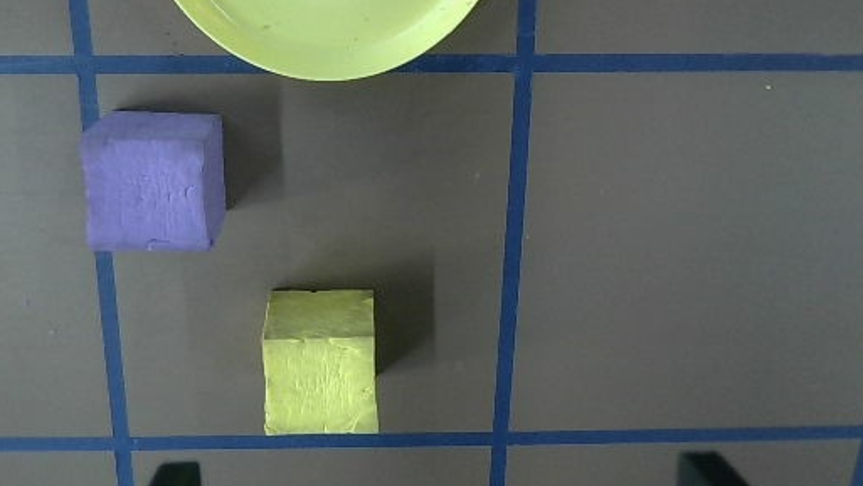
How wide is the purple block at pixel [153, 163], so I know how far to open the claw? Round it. Maybe 7 cm.
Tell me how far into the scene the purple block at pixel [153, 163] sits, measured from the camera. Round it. Roughly 38 cm.
